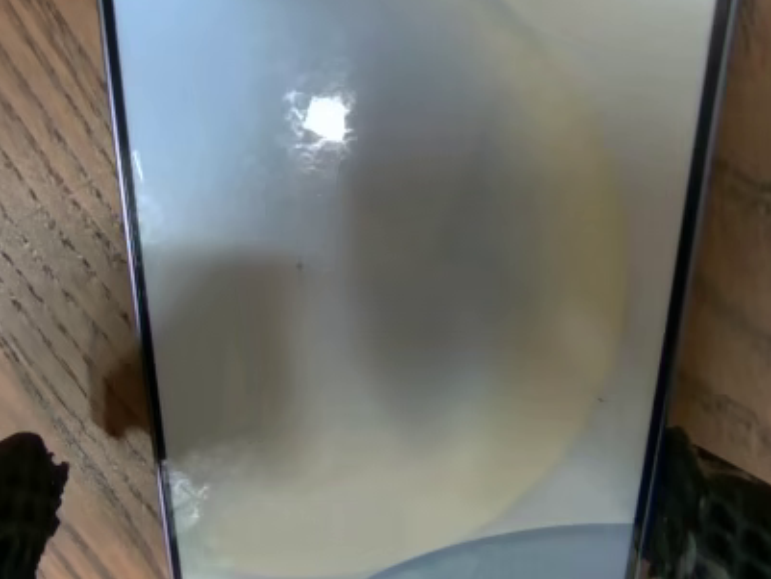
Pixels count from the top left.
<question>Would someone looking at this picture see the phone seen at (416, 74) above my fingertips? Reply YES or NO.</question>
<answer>YES</answer>
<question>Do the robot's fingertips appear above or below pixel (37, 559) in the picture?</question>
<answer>above</answer>
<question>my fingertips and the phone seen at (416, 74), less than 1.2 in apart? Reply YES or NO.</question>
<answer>NO</answer>
